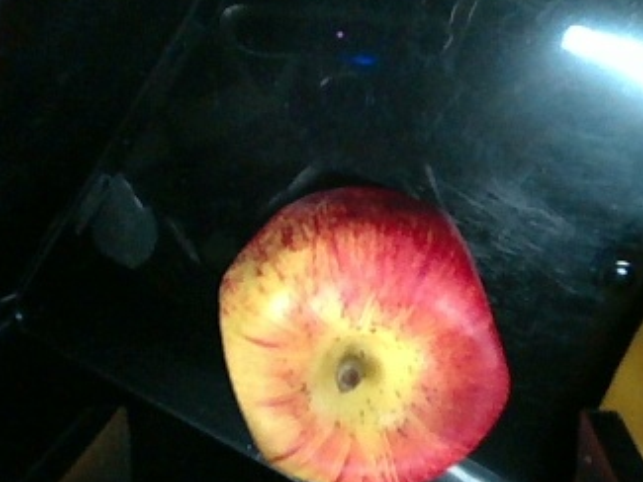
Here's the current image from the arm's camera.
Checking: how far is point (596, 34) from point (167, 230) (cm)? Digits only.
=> 13.8
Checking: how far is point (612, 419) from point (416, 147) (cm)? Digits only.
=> 10.2
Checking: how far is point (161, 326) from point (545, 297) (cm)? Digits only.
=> 11.6
